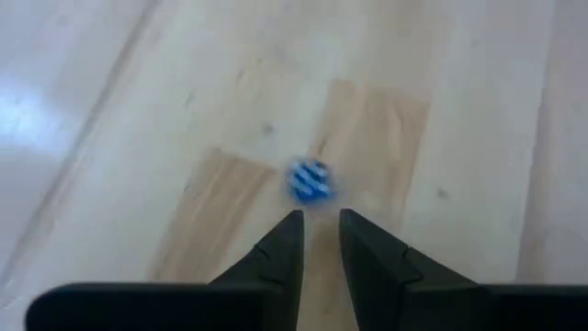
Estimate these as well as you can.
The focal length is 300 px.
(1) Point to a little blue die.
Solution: (311, 178)
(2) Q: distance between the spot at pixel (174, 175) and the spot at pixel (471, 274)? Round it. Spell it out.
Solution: twelve centimetres
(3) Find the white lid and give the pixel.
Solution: no white lid in view
